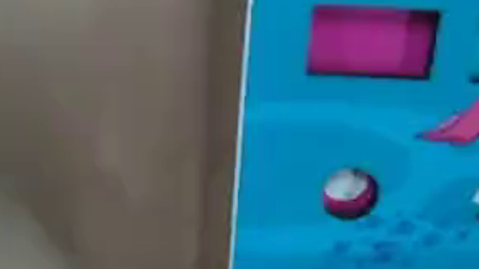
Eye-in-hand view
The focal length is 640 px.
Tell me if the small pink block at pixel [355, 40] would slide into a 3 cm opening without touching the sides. Yes
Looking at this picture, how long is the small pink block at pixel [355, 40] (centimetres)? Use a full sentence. In the real world, the longest dimension of the small pink block at pixel [355, 40] is about 2.5 cm.
